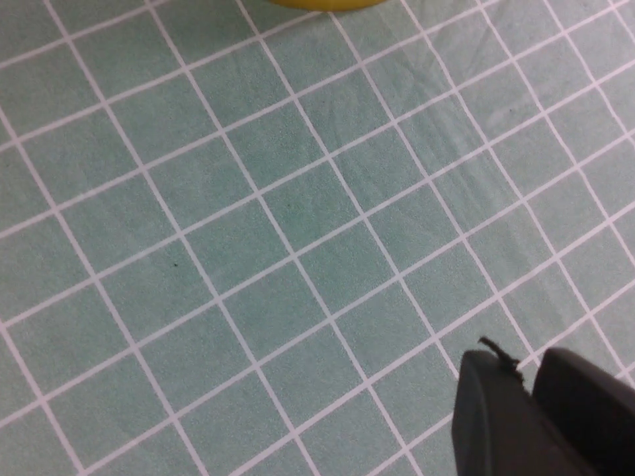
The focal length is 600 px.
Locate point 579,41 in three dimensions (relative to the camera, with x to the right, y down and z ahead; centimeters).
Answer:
(17.4, -13.1, 41.2)

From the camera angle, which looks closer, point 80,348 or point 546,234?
point 80,348

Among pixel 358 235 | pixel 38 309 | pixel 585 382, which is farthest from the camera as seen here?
pixel 358 235

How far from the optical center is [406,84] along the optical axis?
1.208 feet

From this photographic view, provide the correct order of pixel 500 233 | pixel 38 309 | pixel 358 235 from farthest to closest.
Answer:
pixel 500 233 > pixel 358 235 > pixel 38 309

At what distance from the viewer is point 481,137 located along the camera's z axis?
0.38 metres

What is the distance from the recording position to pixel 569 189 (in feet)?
1.27

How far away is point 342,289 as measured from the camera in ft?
1.09

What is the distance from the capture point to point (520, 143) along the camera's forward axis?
383 millimetres

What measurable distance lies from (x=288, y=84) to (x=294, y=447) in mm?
201

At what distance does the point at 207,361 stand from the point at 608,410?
9.26 inches

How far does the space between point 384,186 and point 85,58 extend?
179mm

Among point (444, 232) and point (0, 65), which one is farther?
point (444, 232)

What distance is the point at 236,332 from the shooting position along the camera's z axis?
0.31 metres

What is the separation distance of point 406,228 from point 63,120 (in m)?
0.20

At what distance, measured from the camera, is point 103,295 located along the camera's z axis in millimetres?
296

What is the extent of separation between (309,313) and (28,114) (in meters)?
0.18

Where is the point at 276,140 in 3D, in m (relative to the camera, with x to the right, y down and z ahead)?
(-0.023, -0.055, 0.338)

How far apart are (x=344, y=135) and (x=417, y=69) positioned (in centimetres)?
6.7

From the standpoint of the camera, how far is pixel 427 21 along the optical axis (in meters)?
0.38

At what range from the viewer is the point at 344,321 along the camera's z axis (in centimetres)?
32.8

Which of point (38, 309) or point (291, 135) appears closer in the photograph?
point (38, 309)

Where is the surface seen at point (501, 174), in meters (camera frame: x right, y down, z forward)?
(0.113, -0.039, 0.375)
